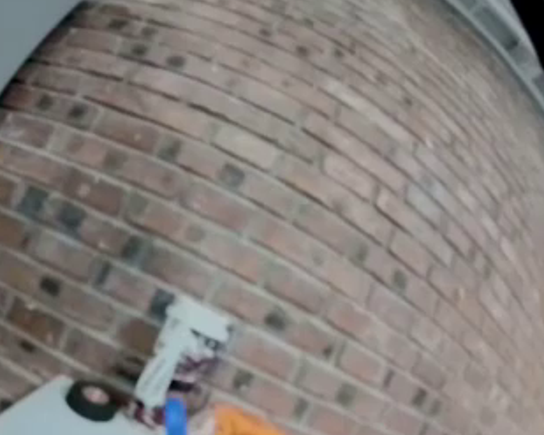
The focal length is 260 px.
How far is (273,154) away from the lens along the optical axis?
1.578 ft

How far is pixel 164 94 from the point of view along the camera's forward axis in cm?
44.8

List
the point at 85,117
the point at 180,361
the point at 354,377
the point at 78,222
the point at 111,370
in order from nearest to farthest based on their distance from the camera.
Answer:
1. the point at 180,361
2. the point at 111,370
3. the point at 78,222
4. the point at 85,117
5. the point at 354,377

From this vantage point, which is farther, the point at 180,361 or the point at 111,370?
the point at 111,370

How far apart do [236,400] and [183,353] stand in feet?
0.53

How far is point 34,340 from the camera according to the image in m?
0.26

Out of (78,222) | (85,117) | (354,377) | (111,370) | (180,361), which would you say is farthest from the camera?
(354,377)

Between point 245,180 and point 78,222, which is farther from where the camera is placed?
point 245,180

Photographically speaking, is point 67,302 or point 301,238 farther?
point 301,238

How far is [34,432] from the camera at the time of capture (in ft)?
0.39

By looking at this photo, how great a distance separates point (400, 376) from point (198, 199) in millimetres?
495

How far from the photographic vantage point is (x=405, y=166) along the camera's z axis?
0.59 metres

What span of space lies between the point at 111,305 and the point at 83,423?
0.585ft

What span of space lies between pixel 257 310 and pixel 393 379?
313 millimetres

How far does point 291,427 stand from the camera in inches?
14.44

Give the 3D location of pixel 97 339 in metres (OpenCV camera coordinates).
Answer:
(-0.247, 0.168, 0.298)

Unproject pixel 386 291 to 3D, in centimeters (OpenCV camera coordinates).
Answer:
(21.5, 12.3, 49.4)

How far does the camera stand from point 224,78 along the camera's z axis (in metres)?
0.50

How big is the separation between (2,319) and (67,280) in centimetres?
13.6

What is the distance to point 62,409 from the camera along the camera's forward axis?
0.573 ft

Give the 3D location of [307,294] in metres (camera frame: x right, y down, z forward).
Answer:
(0.061, 0.121, 0.434)

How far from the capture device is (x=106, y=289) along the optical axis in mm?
324

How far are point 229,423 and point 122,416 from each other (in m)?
0.15
